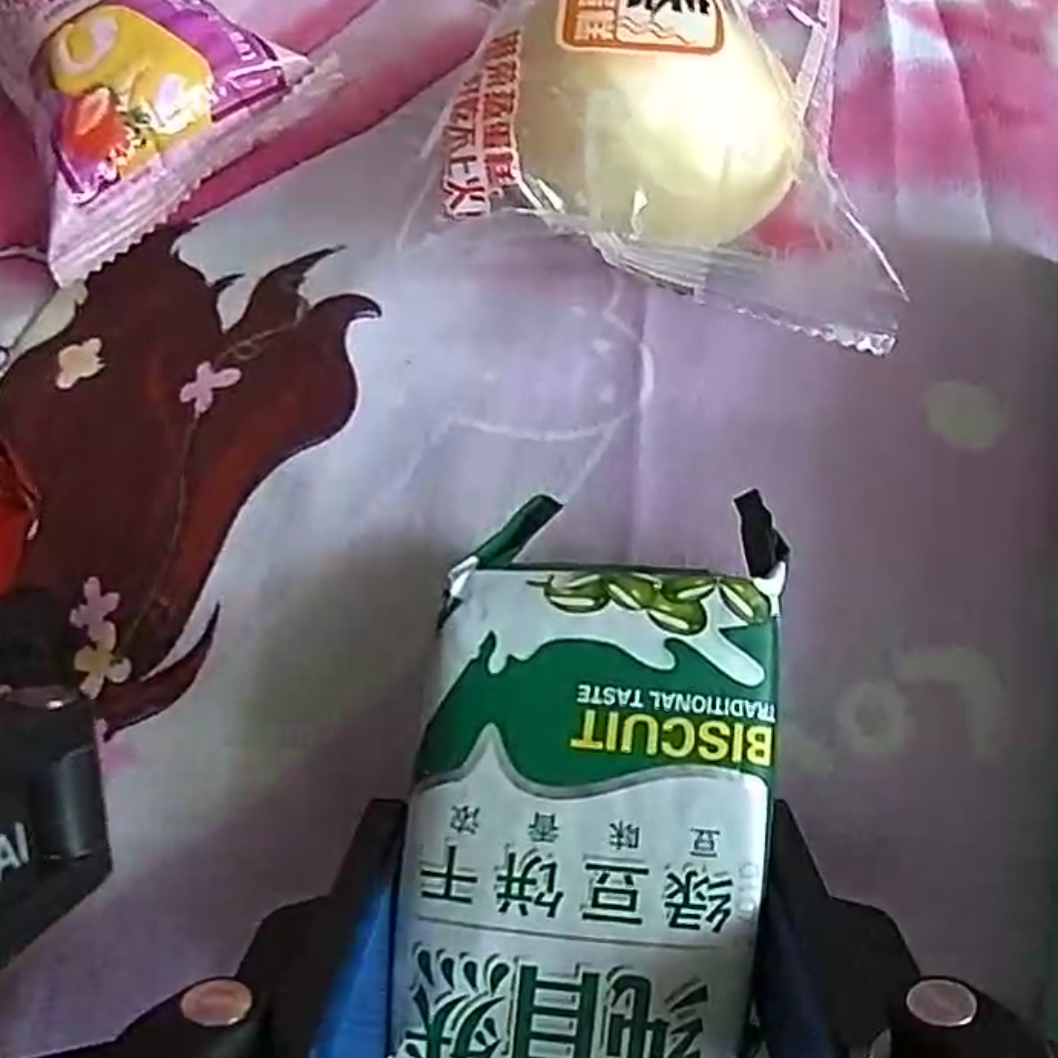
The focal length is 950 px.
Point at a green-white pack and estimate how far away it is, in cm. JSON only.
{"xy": [581, 871], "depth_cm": 9.2}
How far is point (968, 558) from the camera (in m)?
0.132
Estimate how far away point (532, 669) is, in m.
0.100
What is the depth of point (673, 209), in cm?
12.6
